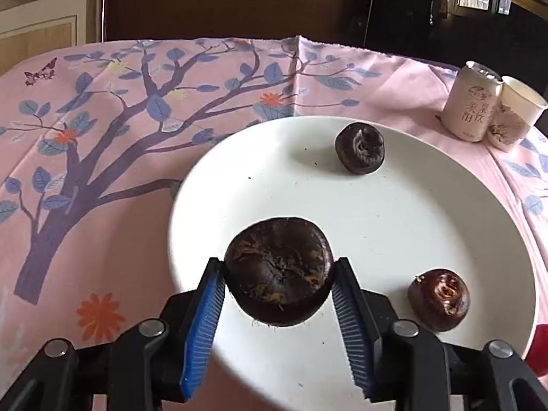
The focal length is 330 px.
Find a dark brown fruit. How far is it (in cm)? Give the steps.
Position in the image: (279, 270)
Opposite edges: (279, 217), (279, 326)
Size in pixels = 326 − 217 = 109 px
Physical size ≈ 4.0 cm
Distance = focal length × physical size / size in pixels = 330 × 4.0 / 109 = 12.1 cm
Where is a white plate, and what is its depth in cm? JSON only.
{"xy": [388, 220], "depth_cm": 24.2}
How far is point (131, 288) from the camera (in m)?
0.181
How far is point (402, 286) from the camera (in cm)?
19.9
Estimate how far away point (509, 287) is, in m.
0.183
